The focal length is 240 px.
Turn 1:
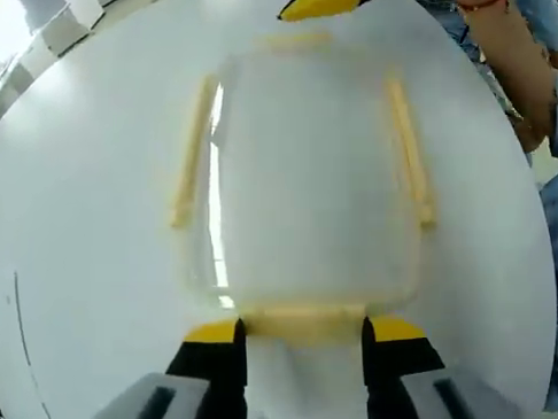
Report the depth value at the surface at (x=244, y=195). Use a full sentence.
The camera is separated from the surface at (x=244, y=195) by 6 inches.

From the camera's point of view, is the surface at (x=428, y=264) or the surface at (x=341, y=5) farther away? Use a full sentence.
Comparing the surface at (x=428, y=264) and the surface at (x=341, y=5), the more distant object is the surface at (x=428, y=264).

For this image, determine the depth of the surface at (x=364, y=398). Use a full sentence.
The estimated depth of the surface at (x=364, y=398) from the camera is 4 inches.

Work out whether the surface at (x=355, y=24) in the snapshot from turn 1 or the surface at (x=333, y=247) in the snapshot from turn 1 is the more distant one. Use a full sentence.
Ranking the surface at (x=355, y=24) in the snapshot from turn 1 and the surface at (x=333, y=247) in the snapshot from turn 1 by depth, the farther comes out as the surface at (x=355, y=24) in the snapshot from turn 1.

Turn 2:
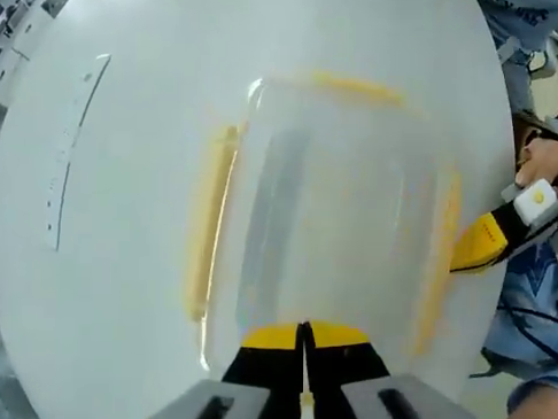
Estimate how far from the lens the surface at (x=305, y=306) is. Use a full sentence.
The surface at (x=305, y=306) appears at a camera distance of 8 inches.

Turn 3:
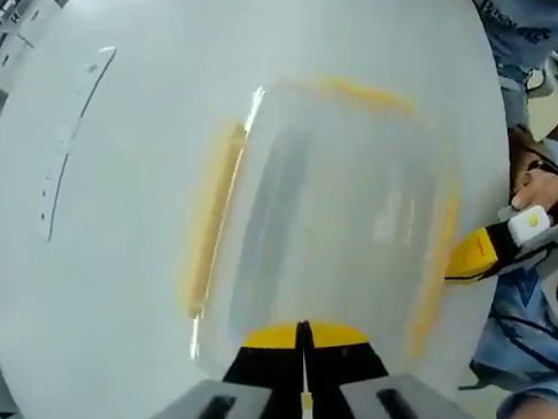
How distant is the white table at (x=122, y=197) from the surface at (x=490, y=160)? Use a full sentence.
The straight-line distance between the surface at (x=490, y=160) and the white table at (x=122, y=197) is 16 inches.

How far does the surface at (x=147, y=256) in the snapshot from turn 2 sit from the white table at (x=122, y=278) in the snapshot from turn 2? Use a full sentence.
Measured point to point, the white table at (x=122, y=278) in the snapshot from turn 2 and the surface at (x=147, y=256) in the snapshot from turn 2 are 2 inches apart.

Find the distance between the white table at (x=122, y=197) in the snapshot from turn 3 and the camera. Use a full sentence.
The white table at (x=122, y=197) in the snapshot from turn 3 appears at a camera distance of 9 inches.

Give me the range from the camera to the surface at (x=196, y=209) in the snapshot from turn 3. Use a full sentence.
The surface at (x=196, y=209) in the snapshot from turn 3 is at a depth of 8 inches.

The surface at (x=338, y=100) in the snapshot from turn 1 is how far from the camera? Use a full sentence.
Looking through the camera, the surface at (x=338, y=100) in the snapshot from turn 1 is about 6 inches away.

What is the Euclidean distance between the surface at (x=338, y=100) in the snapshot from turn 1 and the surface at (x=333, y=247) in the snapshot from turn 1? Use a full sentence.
Going straight from the surface at (x=338, y=100) in the snapshot from turn 1 to the surface at (x=333, y=247) in the snapshot from turn 1 covers 4 inches.

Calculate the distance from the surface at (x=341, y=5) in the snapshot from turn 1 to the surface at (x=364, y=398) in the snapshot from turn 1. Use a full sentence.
The direct distance between the surface at (x=341, y=5) in the snapshot from turn 1 and the surface at (x=364, y=398) in the snapshot from turn 1 works out to 9 inches.

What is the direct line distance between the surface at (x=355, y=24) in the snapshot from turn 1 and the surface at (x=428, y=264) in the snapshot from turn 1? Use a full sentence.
Measured in 3D, the distance from the surface at (x=355, y=24) in the snapshot from turn 1 to the surface at (x=428, y=264) in the snapshot from turn 1 is 9 inches.

